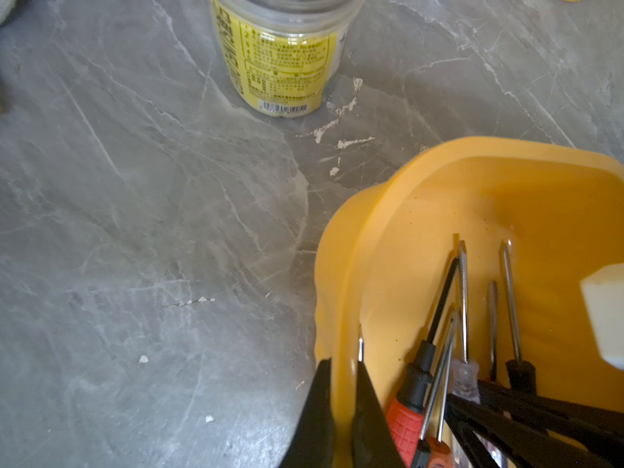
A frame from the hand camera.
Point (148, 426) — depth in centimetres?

Somewhere near 15.4 cm.

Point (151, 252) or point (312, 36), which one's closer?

Looks like point (312, 36).

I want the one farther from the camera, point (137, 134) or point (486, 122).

That would be point (486, 122).

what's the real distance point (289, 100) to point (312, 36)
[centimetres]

Around 4.8 cm.

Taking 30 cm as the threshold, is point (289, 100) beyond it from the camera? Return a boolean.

False

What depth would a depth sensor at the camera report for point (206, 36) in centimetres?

About 17.6 cm from the camera.

